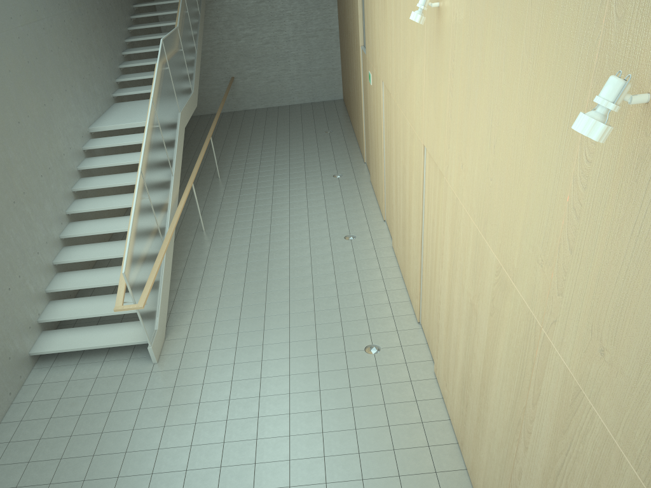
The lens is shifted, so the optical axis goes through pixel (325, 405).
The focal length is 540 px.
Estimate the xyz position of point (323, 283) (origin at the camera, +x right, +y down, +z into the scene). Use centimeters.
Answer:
(-2, -169, 747)

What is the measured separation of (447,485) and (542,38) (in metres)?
3.21

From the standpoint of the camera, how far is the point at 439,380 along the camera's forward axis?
18.2 feet

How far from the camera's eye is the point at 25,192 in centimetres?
680

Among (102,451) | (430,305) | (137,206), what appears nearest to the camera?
(102,451)

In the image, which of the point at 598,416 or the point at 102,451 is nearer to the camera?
the point at 598,416

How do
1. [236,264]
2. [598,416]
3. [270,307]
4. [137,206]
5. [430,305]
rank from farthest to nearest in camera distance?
[236,264]
[270,307]
[137,206]
[430,305]
[598,416]

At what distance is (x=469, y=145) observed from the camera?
3.66 metres

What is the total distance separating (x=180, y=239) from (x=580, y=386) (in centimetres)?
804

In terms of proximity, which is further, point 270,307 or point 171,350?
point 270,307

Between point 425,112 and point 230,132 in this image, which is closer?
point 425,112

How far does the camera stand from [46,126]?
7499 millimetres

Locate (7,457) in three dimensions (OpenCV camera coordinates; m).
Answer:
(-3.17, 0.52, 5.39)

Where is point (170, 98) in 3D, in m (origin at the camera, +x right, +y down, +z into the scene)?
(-2.40, -4.75, 8.36)

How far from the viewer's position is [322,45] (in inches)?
580

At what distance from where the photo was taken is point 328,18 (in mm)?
14331

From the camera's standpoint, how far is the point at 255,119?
14742mm

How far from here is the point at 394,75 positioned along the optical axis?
252 inches

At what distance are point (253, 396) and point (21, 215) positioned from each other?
12.6 ft

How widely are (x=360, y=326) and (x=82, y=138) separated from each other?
19.1 ft

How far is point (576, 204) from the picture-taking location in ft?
7.33

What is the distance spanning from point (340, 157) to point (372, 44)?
3592 mm

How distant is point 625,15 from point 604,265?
31.6 inches
